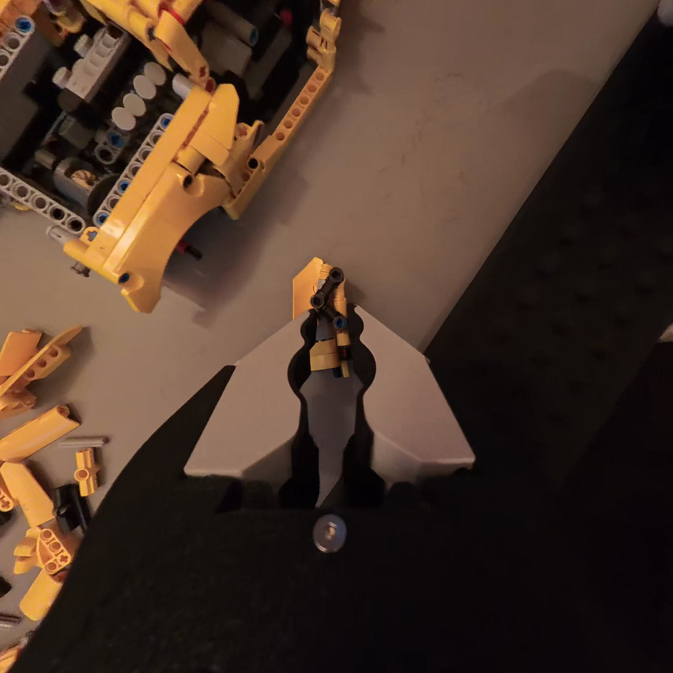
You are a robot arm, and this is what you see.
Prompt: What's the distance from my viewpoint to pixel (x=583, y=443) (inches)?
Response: 6.0 in.

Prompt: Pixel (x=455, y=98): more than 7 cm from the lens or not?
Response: Yes.

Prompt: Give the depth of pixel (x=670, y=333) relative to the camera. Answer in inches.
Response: 7.1 in.

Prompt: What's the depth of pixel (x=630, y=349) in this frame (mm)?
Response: 154 mm.

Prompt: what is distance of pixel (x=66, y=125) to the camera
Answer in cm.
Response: 12.2 cm.

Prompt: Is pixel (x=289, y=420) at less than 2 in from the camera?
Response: No.

